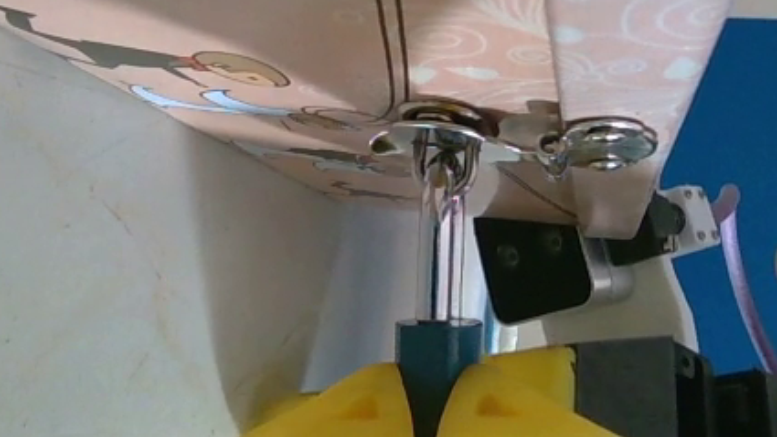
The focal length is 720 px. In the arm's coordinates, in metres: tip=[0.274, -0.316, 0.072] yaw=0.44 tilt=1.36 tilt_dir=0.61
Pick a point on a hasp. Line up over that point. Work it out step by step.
Hasp: pixel (443, 127)
Spot straight below the gripper: (53, 360)
Error right in the image ≈ 0.016 m
Error up in the image ≈ 0.034 m
Image right, in the arm's axes = (cos(yaw), sin(yaw)) = (cos(0.44), sin(0.44)) = (0.905, 0.426)
Image up, in the arm's axes = (-sin(yaw), cos(yaw)) = (-0.426, 0.905)
Move = error right × image right + error up × image up = 0.016 × (0.905, 0.426) + 0.034 × (-0.426, 0.905) = (0.000, 0.038) m
Target = tip + move = (0.274, -0.316) + (0.000, 0.038) = (0.274, -0.278) m
Distance to move = √(0.000² + 0.038²) = 0.038 m
Lined up to begin with (within 0.02 m)? 0.038 ≥ 0.02, so no
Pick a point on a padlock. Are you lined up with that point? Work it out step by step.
Padlock: pixel (441, 255)
Spot straight below the gripper: (53, 360)
Error right in the image ≈ 0.012 m
Error up in the image ≈ 0.018 m
Image right, in the arm's axes = (cos(yaw), sin(yaw)) = (cos(0.44), sin(0.44)) = (0.905, 0.426)
Image up, in the arm's axes = (-sin(yaw), cos(yaw)) = (-0.426, 0.905)
Move = error right × image right + error up × image up = 0.012 × (0.905, 0.426) + 0.018 × (-0.426, 0.905) = (0.003, 0.021) m
Target = tip + move = (0.274, -0.316) + (0.003, 0.021) = (0.277, -0.295) m
Distance to move = √(0.003² + 0.021²) = 0.021 m
Lined up (within 0.02 m)? 0.021 ≥ 0.02, so no
